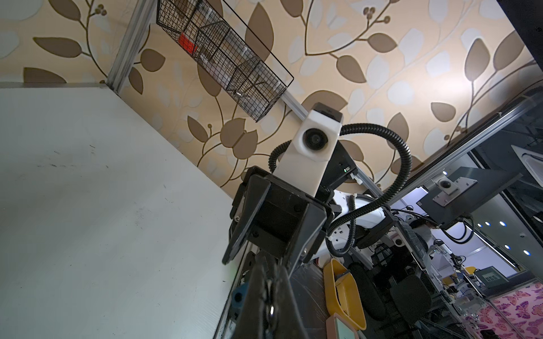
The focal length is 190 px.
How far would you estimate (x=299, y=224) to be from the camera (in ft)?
0.519

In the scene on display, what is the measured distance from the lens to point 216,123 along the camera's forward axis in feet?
2.398

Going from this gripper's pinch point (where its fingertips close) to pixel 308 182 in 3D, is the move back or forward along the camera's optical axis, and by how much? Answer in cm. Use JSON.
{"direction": "forward", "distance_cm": 10.2}

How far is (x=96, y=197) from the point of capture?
427 mm

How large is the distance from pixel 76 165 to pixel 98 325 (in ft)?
1.080

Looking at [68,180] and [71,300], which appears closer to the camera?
[71,300]

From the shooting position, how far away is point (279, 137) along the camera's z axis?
0.710 metres

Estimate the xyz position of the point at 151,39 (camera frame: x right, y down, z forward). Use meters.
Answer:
(-0.422, -0.426, 0.663)

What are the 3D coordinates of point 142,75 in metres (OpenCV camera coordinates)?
(-0.486, -0.330, 0.712)

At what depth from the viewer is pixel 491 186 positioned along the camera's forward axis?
1.704 feet

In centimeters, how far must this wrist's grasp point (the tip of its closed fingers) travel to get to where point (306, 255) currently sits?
11.5

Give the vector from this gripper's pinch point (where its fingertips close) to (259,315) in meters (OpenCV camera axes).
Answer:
(-0.003, -0.005, -0.030)

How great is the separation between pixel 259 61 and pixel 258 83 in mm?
60

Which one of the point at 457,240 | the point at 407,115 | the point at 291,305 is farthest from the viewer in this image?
the point at 407,115

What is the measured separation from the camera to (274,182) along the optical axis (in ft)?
0.616

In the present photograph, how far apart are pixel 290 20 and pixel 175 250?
0.692 metres

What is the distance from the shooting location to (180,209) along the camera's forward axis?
0.554 metres

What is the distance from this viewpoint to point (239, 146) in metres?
0.749

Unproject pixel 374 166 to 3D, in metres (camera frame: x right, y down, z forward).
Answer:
(0.379, -0.010, 0.692)

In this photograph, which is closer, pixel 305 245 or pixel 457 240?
pixel 305 245

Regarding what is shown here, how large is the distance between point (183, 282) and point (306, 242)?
1.368ft

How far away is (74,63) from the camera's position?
0.566 meters

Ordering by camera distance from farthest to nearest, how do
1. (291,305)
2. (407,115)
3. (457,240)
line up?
(407,115) → (457,240) → (291,305)

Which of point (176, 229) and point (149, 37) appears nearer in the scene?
point (176, 229)

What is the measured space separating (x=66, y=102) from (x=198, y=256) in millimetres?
539

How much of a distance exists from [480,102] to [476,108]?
16 mm

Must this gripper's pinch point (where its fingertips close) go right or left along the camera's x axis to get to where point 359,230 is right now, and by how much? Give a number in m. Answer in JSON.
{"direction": "right", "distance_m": 0.225}
